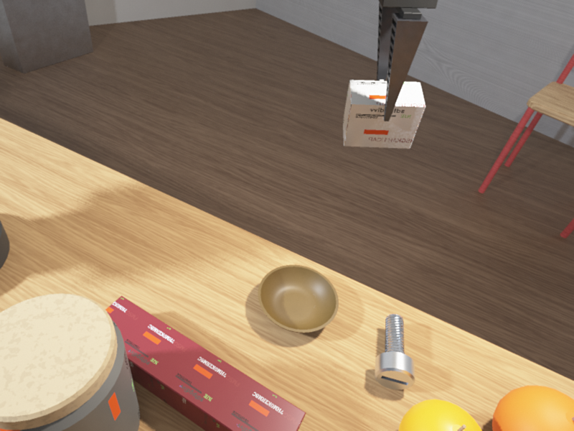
Given the box @ (x=197, y=378) and the bowl @ (x=298, y=298), return the one farther from the camera.
bowl
Length of the straight line joining the box @ (x=197, y=378) and point (x=270, y=397) (centimetres)? Just the number.
6.4
From where this photo was taken, how far away is point (x=539, y=397) (centimetres)? Just the number.
33.0
Is point (x=135, y=350) set back farther from the camera than point (x=487, y=17)? (yes/no)
no
How far from the camera would you say the bolt @ (x=393, y=360) is (centimetres)? Just the number.
37.2
Tell me how much more distant point (x=450, y=388) is than point (x=270, y=397). Report lengths in centimetres. Just the number.
7.2
Which is at a greater distance from the camera, point (x=405, y=356) or point (x=179, y=381)?
point (x=405, y=356)
